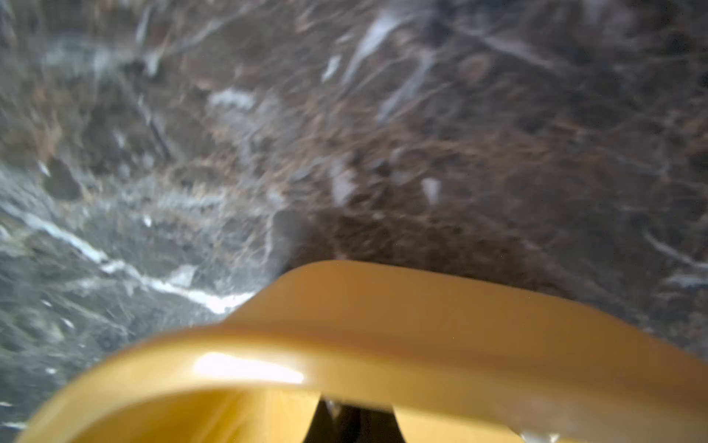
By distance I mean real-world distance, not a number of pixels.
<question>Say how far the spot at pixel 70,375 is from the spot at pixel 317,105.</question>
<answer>16.7 centimetres</answer>
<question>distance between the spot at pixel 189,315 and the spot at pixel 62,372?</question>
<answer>7.8 centimetres</answer>
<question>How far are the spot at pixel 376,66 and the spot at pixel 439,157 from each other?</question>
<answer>3.4 centimetres</answer>
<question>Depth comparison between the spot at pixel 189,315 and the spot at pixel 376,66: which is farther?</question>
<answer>the spot at pixel 189,315</answer>
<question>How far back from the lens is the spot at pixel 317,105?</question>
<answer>8.4 centimetres</answer>
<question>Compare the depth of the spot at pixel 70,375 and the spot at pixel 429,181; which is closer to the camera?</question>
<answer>the spot at pixel 429,181</answer>
